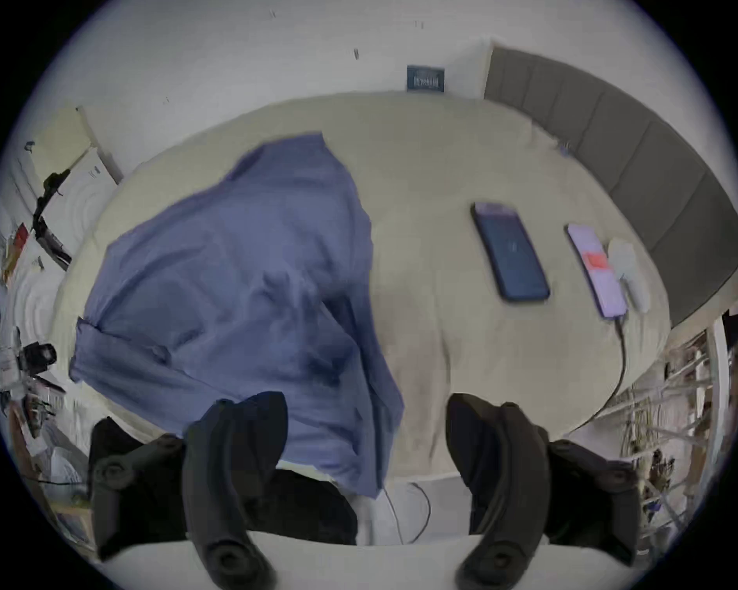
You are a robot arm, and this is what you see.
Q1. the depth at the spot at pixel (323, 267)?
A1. 24.0 cm

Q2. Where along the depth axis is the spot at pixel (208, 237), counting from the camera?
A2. 29.4 cm

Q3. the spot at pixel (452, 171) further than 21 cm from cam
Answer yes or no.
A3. Yes

